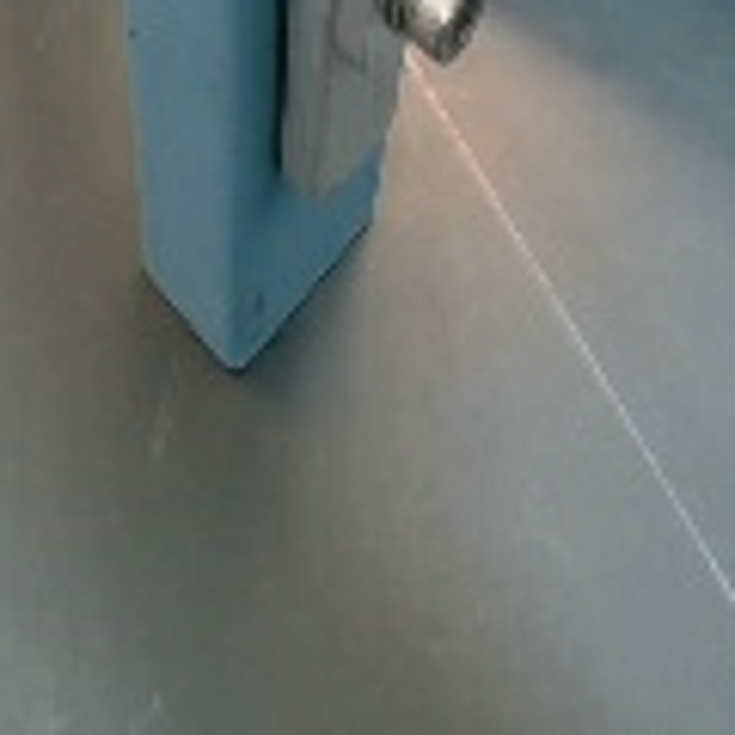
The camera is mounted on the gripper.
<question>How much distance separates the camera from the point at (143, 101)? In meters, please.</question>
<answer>It's 0.145m away.</answer>
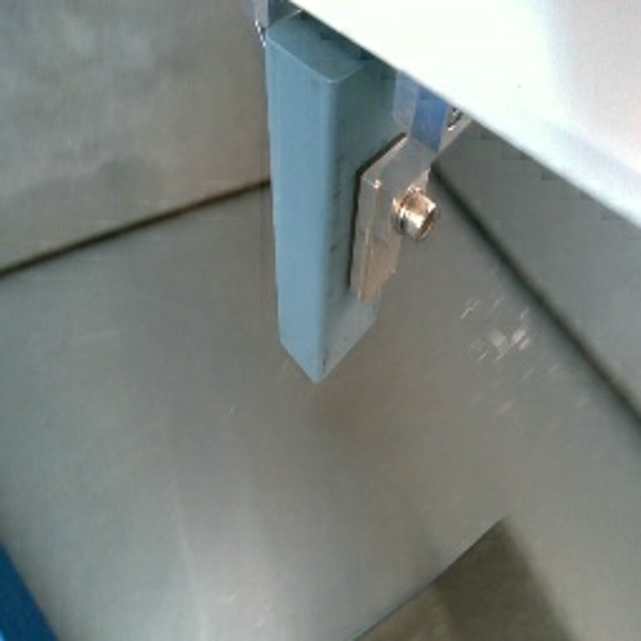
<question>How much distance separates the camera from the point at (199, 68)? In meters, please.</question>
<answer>It's 0.297m away.</answer>
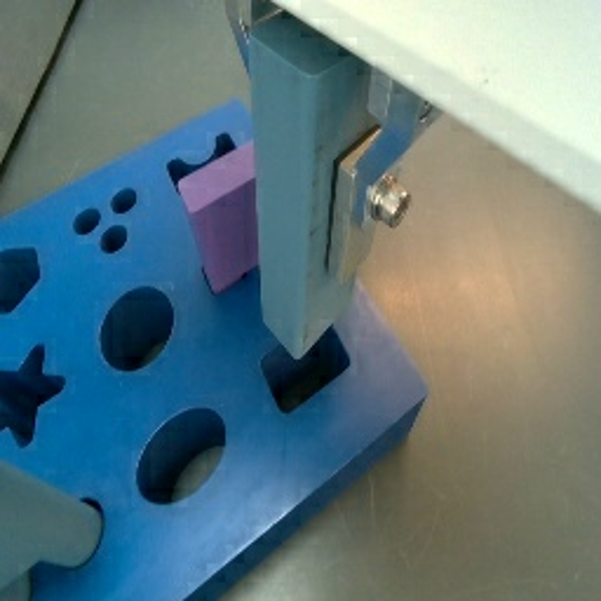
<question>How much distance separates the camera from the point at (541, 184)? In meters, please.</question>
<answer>It's 0.308m away.</answer>
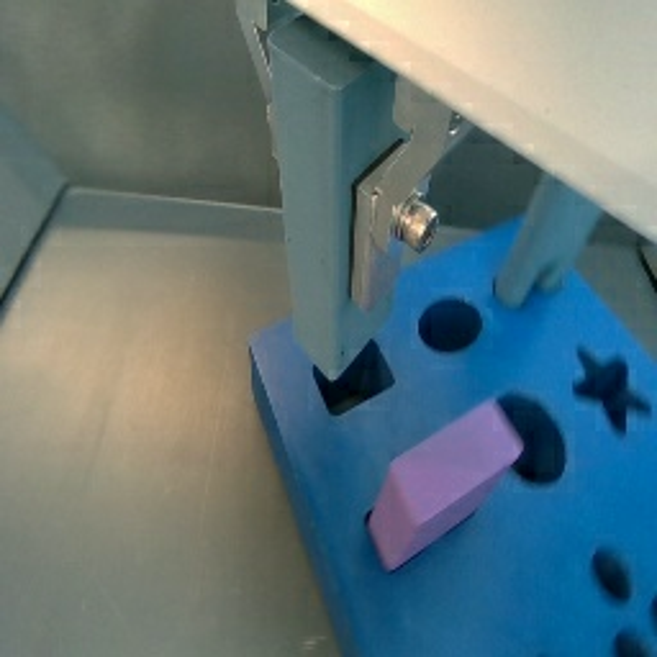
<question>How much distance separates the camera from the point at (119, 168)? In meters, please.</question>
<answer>It's 0.353m away.</answer>
